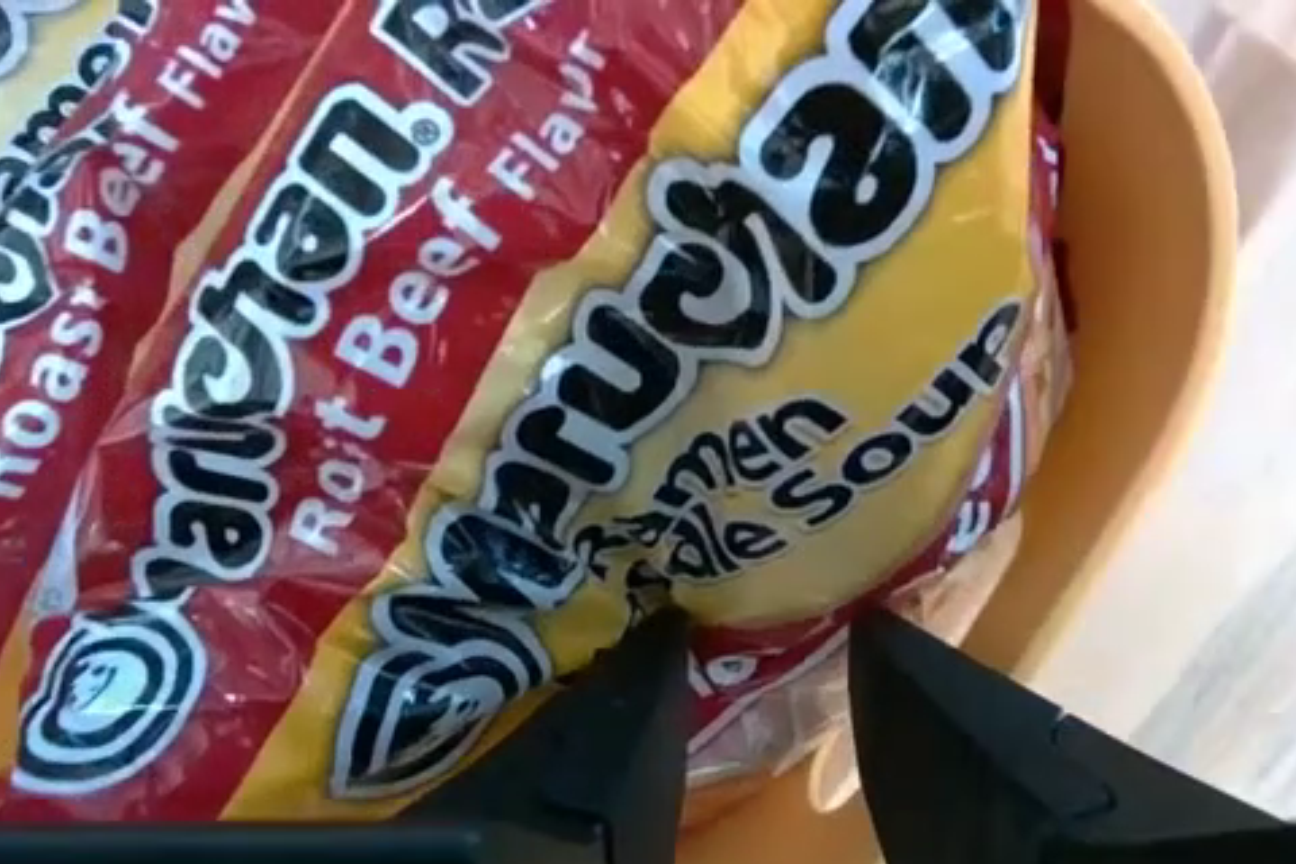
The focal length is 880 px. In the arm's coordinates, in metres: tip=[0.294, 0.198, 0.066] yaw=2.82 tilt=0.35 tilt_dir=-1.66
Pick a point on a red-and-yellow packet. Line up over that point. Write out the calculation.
Red-and-yellow packet: pixel (703, 436)
Going straight down, the gripper lands at: (763, 646)
Offset right in the image: about -0.005 m
Offset up in the image: about 0.026 m
Image right, in the arm's axes = (cos(yaw), sin(yaw)) = (cos(2.82), sin(2.82)) = (-0.949, 0.316)
Image up, in the arm's axes = (-sin(yaw), cos(yaw)) = (-0.316, -0.949)
Move = offset right * image right + offset up * image up = -0.005 * (-0.949, 0.316) + 0.026 * (-0.316, -0.949) = (-0.003, -0.026) m
Target = tip + move = (0.294, 0.198) + (-0.003, -0.026) = (0.291, 0.172) m
Distance to move = sqrt((-0.003)^2 + (-0.026)^2) = 0.026 m
Lined up already (within 0.02 m)? 0.026 >= 0.02, so no
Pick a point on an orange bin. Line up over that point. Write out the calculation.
Orange bin: pixel (1148, 355)
Going straight down, the gripper lands at: (763, 646)
Offset right in the image: about 0.045 m
Offset up in the image: about 0.036 m
Image right, in the arm's axes = (cos(yaw), sin(yaw)) = (cos(2.82), sin(2.82)) = (-0.949, 0.316)
Image up, in the arm's axes = (-sin(yaw), cos(yaw)) = (-0.316, -0.949)
Move = offset right * image right + offset up * image up = 0.045 * (-0.949, 0.316) + 0.036 * (-0.316, -0.949) = (-0.054, -0.020) m
Target = tip + move = (0.294, 0.198) + (-0.054, -0.020) = (0.240, 0.178) m
Distance to move = sqrt((-0.054)^2 + (-0.020)^2) = 0.058 m
Lined up already (within 0.02 m)? 0.058 >= 0.02, so no
